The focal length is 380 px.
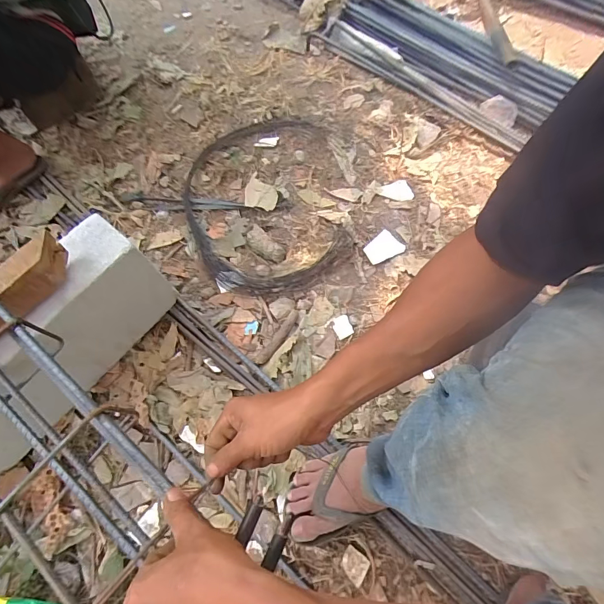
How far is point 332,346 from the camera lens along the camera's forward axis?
27.93 inches

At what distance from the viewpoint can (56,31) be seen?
0.756 m

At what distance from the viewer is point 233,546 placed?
0.913 ft

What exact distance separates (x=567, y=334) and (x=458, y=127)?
807mm

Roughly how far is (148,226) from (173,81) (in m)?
0.451

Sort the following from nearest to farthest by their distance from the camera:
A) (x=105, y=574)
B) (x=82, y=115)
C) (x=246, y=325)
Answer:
1. (x=105, y=574)
2. (x=246, y=325)
3. (x=82, y=115)

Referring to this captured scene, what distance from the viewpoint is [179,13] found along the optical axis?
114.1 cm

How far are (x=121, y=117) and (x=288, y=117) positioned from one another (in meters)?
0.423

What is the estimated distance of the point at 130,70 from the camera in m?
1.004

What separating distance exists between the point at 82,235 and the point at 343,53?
83.9 centimetres

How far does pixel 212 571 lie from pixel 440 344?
26.2 cm

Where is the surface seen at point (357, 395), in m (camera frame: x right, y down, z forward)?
(0.053, 0.090, 0.361)

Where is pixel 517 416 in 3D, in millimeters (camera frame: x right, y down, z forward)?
(105, 55, 183)

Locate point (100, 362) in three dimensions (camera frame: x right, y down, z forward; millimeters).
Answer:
(-349, 105, 652)

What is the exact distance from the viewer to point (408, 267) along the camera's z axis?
0.751 meters

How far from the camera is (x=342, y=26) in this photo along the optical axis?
102.1 cm

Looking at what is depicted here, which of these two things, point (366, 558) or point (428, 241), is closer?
point (366, 558)

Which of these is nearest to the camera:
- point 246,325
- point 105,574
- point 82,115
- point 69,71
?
point 105,574

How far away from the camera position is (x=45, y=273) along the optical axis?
49.8 cm

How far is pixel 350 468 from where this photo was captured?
557mm

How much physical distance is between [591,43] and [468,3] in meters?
0.358

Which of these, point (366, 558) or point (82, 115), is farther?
point (82, 115)

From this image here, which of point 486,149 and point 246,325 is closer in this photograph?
point 246,325
